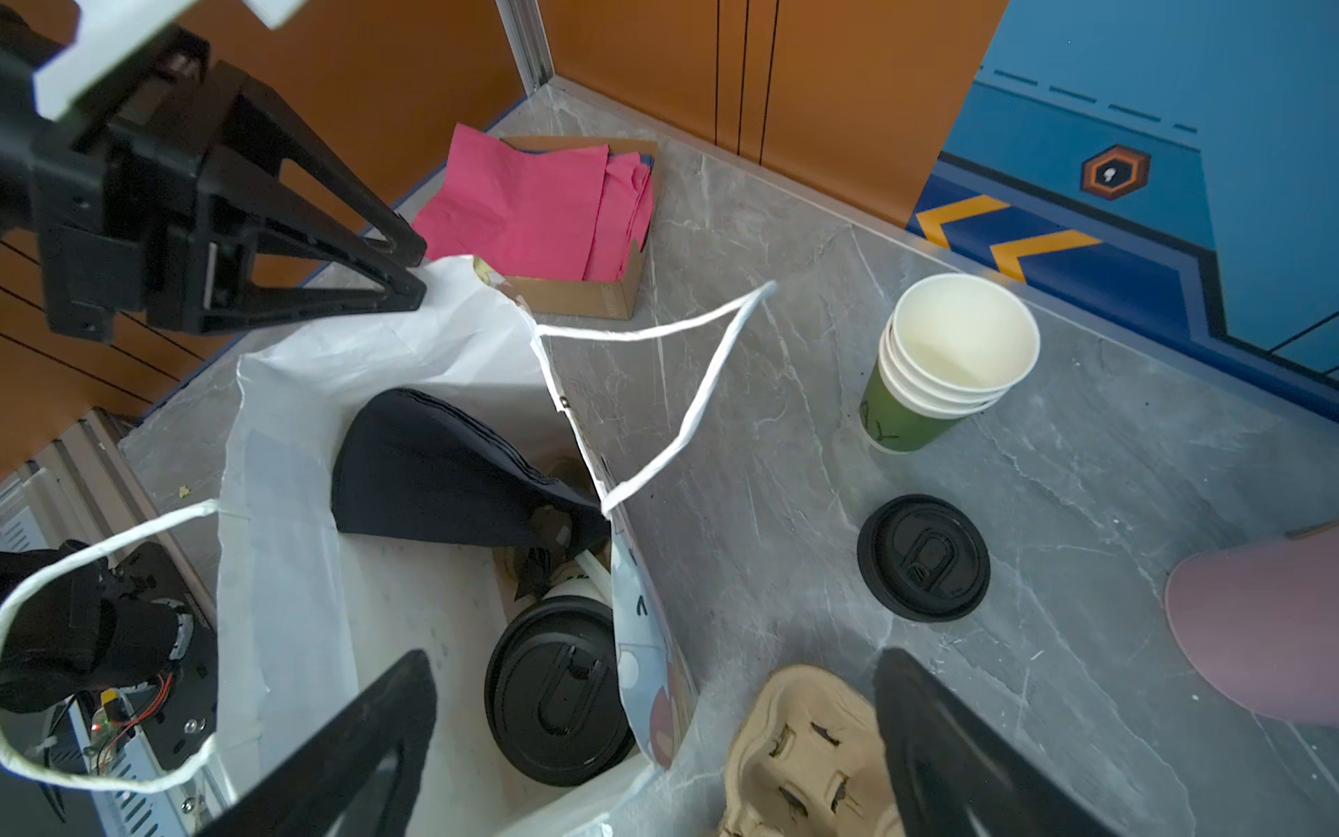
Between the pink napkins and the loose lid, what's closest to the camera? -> The loose lid.
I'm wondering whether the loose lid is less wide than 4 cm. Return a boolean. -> False
